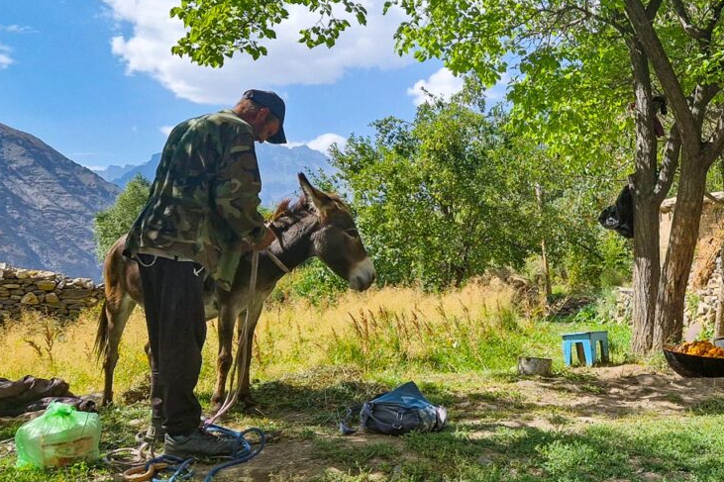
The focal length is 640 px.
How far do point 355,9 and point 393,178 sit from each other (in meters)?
8.87

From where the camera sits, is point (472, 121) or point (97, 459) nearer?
point (97, 459)

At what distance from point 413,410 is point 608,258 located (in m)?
18.8

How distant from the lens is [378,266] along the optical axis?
1758 centimetres

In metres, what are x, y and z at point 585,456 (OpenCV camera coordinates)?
(1.55, 1.48, 4.42)

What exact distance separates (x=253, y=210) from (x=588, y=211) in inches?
667

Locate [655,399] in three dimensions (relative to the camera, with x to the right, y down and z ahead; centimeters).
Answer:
(326, 176, 705)

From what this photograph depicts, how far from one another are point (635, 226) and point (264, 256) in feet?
20.5

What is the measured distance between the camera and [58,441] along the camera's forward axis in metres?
4.39

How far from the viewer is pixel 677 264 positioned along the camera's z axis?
360 inches

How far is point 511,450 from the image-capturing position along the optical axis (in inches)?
187

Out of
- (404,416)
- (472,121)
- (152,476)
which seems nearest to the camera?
(152,476)

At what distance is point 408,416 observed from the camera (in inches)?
212

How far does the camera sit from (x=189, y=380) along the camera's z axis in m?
4.69

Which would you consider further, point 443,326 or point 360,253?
point 443,326

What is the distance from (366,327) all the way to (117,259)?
3.94m

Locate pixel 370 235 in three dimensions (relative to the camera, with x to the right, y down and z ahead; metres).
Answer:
(0.26, -0.17, 17.44)

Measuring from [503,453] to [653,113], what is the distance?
22.9ft

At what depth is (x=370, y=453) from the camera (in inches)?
185

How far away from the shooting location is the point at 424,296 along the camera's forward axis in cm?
1404

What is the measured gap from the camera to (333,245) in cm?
588

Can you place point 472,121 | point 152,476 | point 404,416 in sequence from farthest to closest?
point 472,121 > point 404,416 > point 152,476

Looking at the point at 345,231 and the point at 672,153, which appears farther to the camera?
the point at 672,153
